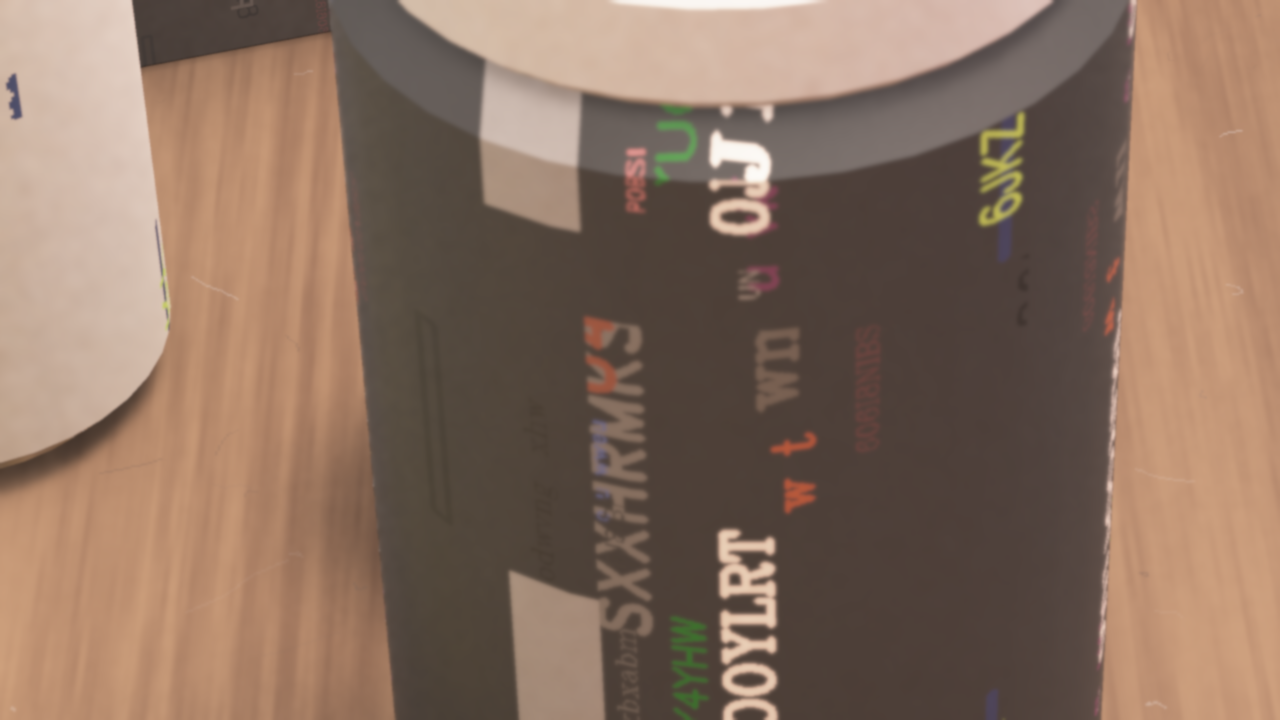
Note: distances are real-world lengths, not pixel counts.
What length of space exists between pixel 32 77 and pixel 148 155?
0.129ft

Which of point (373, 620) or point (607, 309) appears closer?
point (607, 309)

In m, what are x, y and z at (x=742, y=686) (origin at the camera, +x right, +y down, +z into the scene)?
(0.011, 0.035, 0.458)

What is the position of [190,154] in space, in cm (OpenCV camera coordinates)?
(-6.9, -3.1, 65.0)

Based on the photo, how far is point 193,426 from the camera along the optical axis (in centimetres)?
59.8

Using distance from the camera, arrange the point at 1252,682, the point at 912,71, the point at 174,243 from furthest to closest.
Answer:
the point at 174,243
the point at 1252,682
the point at 912,71

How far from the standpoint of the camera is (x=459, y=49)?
0.426 m

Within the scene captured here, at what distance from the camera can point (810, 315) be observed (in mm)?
427

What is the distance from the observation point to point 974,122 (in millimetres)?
421

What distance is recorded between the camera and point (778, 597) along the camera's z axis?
1.475 ft

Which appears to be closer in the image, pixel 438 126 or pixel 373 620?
pixel 438 126

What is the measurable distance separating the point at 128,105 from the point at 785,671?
160 millimetres

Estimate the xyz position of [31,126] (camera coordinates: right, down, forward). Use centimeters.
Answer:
(-7.9, -3.1, 55.6)

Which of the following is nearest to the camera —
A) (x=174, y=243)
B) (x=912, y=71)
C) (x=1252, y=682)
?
(x=912, y=71)

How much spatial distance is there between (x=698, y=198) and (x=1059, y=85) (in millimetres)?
39

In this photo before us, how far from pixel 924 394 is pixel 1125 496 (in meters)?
0.148

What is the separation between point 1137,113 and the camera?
0.650 meters

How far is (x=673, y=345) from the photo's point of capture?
1.408 feet

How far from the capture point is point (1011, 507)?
0.456 metres

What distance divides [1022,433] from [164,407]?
186mm

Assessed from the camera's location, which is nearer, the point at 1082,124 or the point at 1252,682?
the point at 1082,124

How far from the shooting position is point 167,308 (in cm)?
60.5

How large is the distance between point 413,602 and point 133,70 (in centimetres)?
12.5
